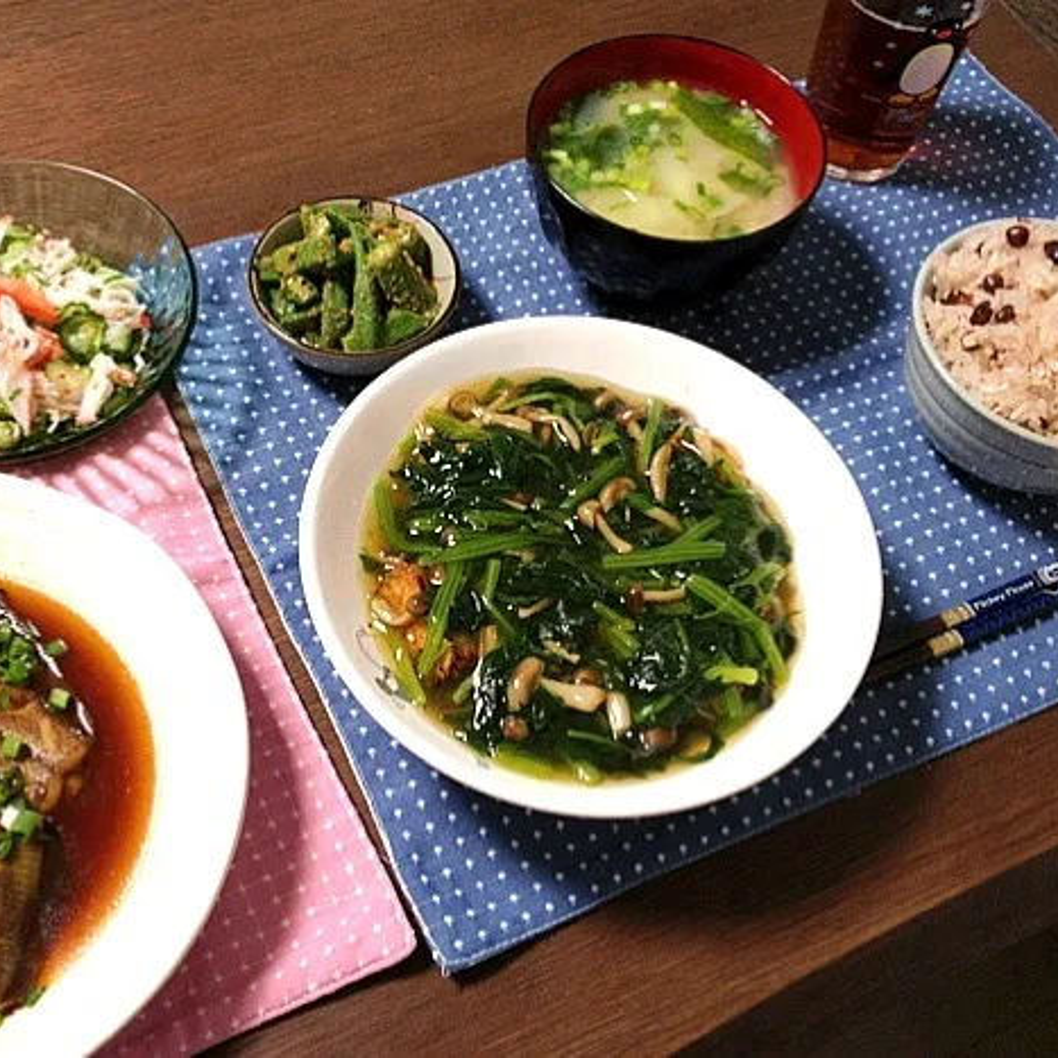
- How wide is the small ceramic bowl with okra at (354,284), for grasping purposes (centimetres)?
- The small ceramic bowl with okra at (354,284): about 8.5 cm.
